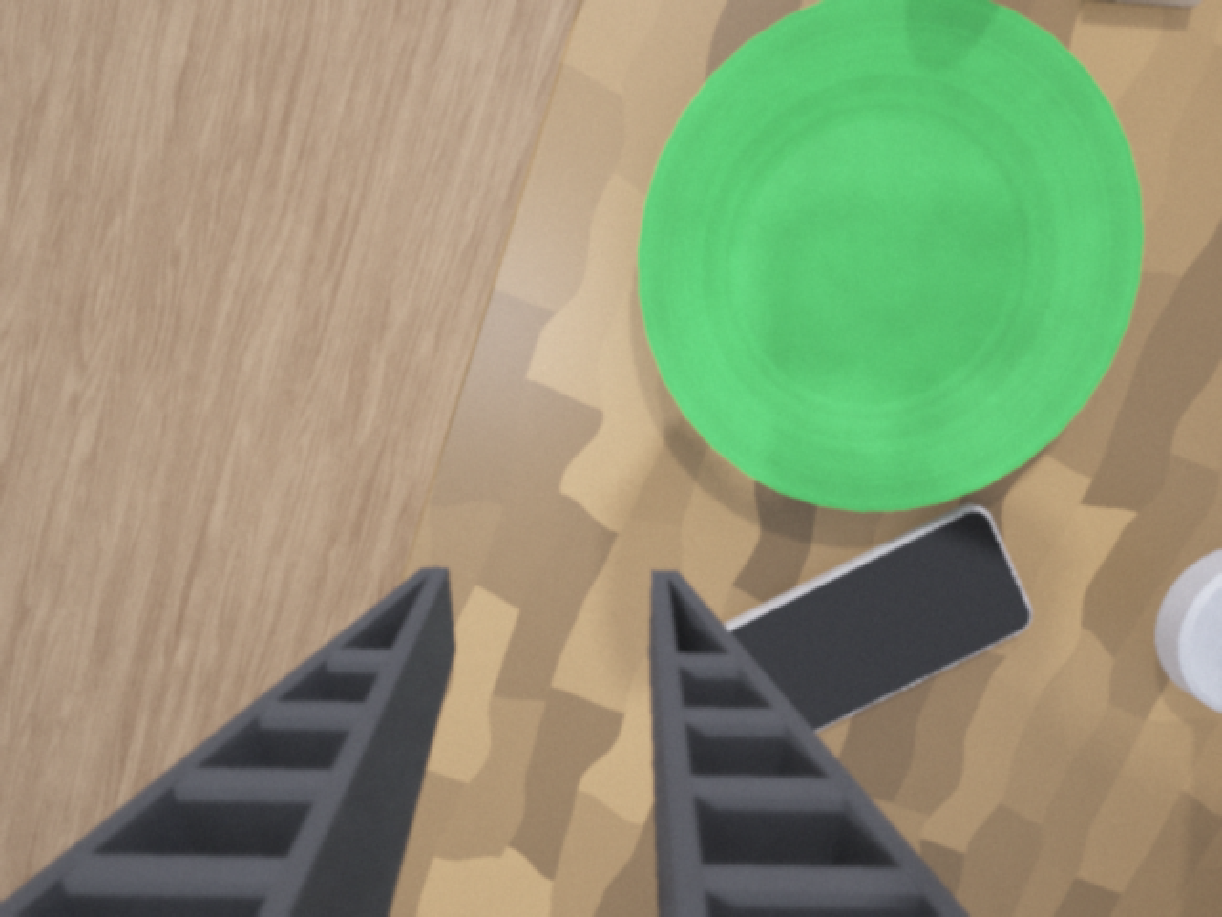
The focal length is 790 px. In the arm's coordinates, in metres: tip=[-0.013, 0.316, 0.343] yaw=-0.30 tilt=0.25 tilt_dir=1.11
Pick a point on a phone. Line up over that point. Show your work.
Phone: at (888, 618)
Going straight down, the gripper lands at: (577, 400)
Error right in the picture ≈ 0.161 m
Error up in the picture ≈ -0.111 m
Picture right, in the arm's axes = (cos(yaw), sin(yaw)) = (cos(-0.30), sin(-0.30)) = (0.955, -0.296)
Picture up, in the arm's axes = (-sin(yaw), cos(yaw)) = (0.296, 0.955)
Move = error right · picture right + error up · picture up = 0.161 · (0.955, -0.296) + (-0.111) · (0.296, 0.955) = (0.121, -0.154) m
Target = tip + move = (-0.013, 0.316) + (0.121, -0.154) = (0.108, 0.162) m
Length of the move = √(0.121² + (-0.154)²) = 0.196 m
Lined up to begin with (within 0.02 m)? 0.196 ≥ 0.02, so no
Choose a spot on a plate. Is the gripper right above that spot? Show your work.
Plate: at (890, 251)
Going straight down, the gripper lands at: (577, 400)
Error right in the picture ≈ 0.150 m
Error up in the picture ≈ 0.074 m
Picture right, in the arm's axes = (cos(yaw), sin(yaw)) = (cos(-0.30), sin(-0.30)) = (0.955, -0.296)
Picture up, in the arm's axes = (-sin(yaw), cos(yaw)) = (0.296, 0.955)
Move = error right · picture right + error up · picture up = 0.150 · (0.955, -0.296) + 0.074 · (0.296, 0.955) = (0.165, 0.026) m
Target = tip + move = (-0.013, 0.316) + (0.165, 0.026) = (0.152, 0.342) m
Length of the move = √(0.165² + 0.026²) = 0.167 m
Lined up (within 0.02 m)? 0.167 ≥ 0.02, so no
